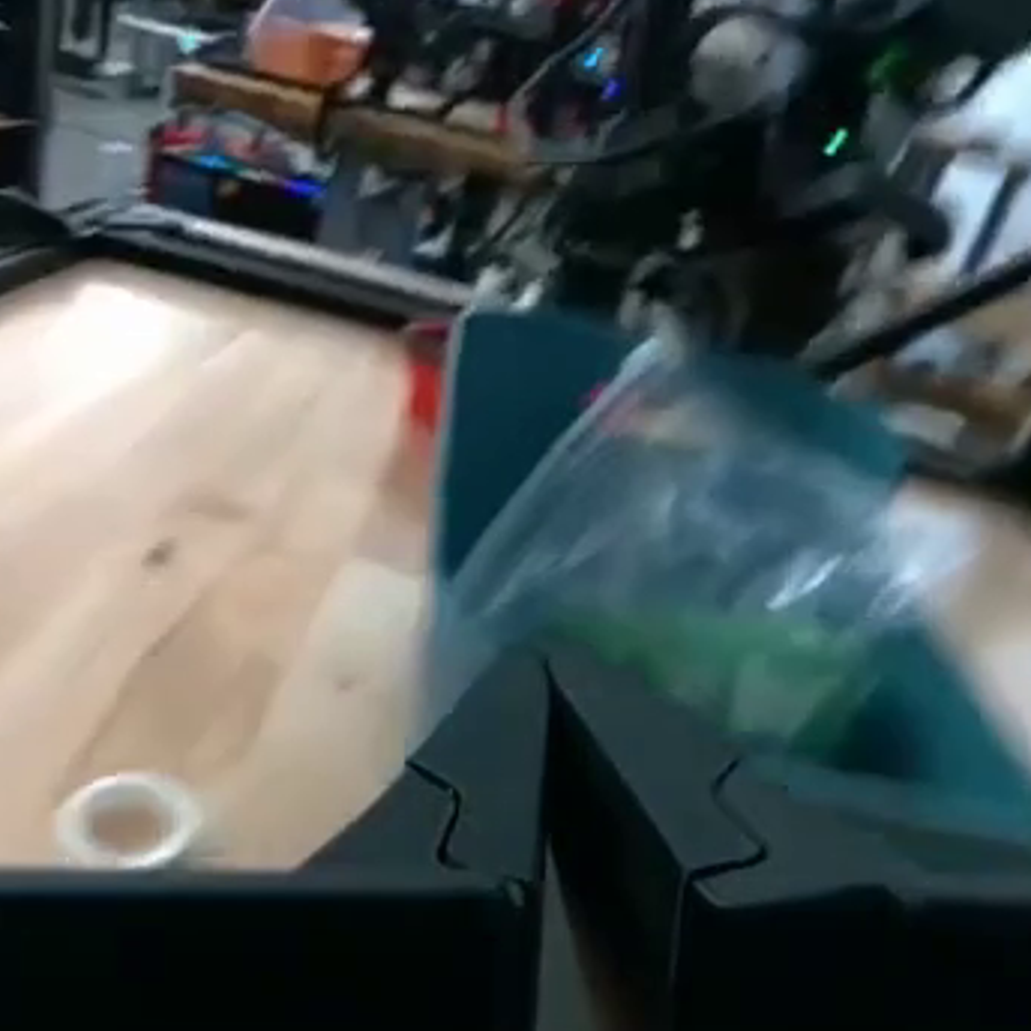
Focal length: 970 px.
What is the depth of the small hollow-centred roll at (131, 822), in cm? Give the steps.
Physical size ≈ 4.0 cm
Endpoints: (55, 822), (202, 822)
Apparent size = 202 − 55 = 147 px
Depth = focal length × physical size ÷ apparent size = 970 × 4.0 ÷ 147 = 26.4 cm
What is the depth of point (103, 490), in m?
0.44
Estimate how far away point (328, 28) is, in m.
2.32
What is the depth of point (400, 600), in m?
0.42
